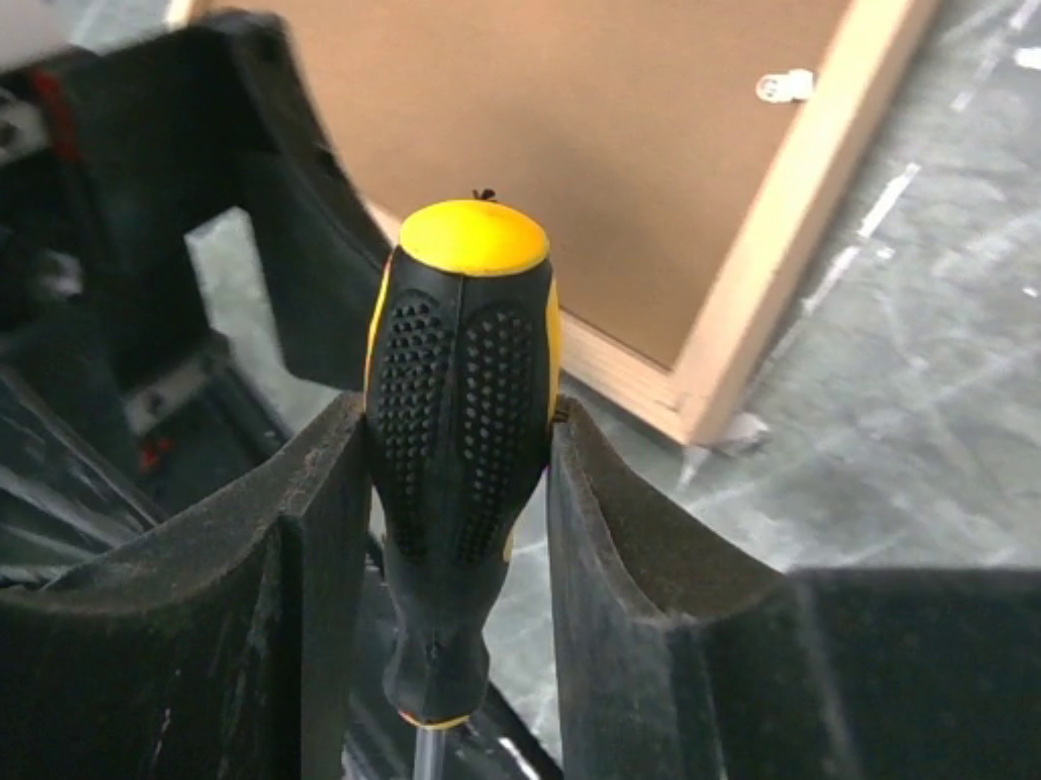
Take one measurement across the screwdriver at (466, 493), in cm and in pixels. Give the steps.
Real size ≈ 2.4 cm
Opposite edges: (379, 493), (532, 493)
Size in pixels = 532 − 379 = 153 px
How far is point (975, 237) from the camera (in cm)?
23.0
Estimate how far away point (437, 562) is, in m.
0.14
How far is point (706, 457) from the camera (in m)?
0.27
